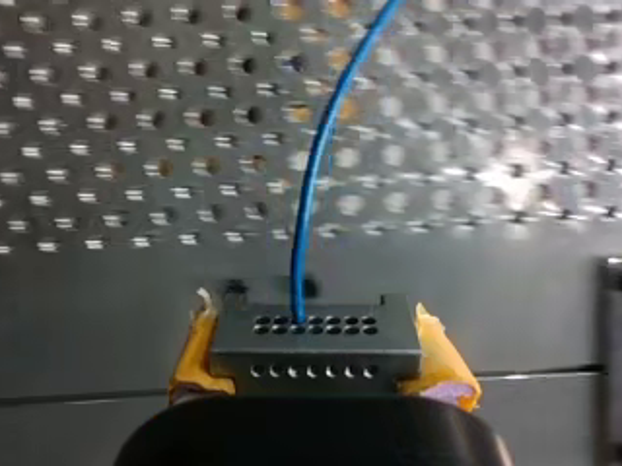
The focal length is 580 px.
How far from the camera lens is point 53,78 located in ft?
0.79

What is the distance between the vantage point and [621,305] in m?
0.26

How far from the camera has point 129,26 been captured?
0.24 meters

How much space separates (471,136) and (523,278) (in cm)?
6.7

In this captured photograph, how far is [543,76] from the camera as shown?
24.7 cm

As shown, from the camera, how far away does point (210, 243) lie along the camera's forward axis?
0.829 ft

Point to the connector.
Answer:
(315,344)

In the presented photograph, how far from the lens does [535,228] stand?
0.26 metres

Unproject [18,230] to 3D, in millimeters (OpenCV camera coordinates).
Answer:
(-125, -1, 250)

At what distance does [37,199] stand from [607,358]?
0.845ft

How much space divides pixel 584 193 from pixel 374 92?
100 mm

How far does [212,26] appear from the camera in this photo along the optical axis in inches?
9.46

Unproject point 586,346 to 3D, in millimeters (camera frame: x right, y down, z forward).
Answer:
(123, 51, 263)

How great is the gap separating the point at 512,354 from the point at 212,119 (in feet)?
0.55

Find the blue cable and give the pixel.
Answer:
(308, 195)

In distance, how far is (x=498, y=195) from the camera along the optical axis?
0.829 ft
